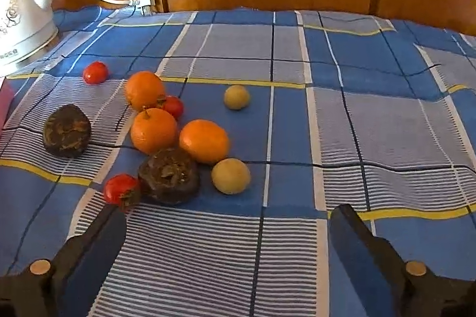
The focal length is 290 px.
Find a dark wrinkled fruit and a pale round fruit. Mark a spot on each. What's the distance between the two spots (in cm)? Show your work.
Dark wrinkled fruit: at (168, 174), depth ~ 19.9 cm
Pale round fruit: at (232, 176), depth ~ 20.3 cm
Gap across the image ~ 4.4 cm
Depth gap = 20.3 - 19.9 = 0.4 cm
Total distance = sqrt(gap across the image**2 + depth gap**2) = sqrt(4.4**2 + 0.4**2) = 4.4 cm
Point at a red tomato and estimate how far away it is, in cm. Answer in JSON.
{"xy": [122, 188], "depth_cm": 19.2}
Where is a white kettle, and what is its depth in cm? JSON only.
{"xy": [10, 25], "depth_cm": 34.5}
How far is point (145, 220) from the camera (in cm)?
19.3
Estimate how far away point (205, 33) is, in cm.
41.5
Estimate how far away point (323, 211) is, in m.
0.19
